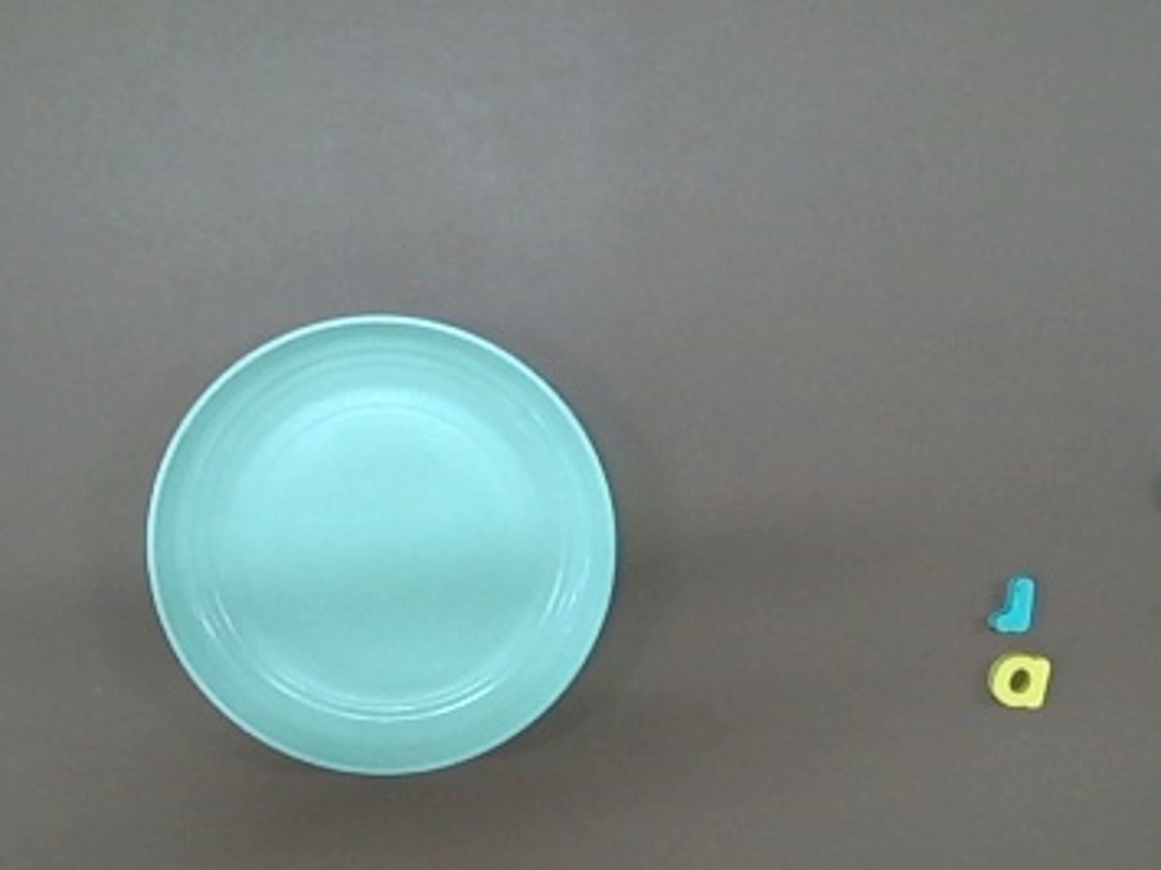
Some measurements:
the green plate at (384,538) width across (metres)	0.197
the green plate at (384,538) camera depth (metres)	0.556
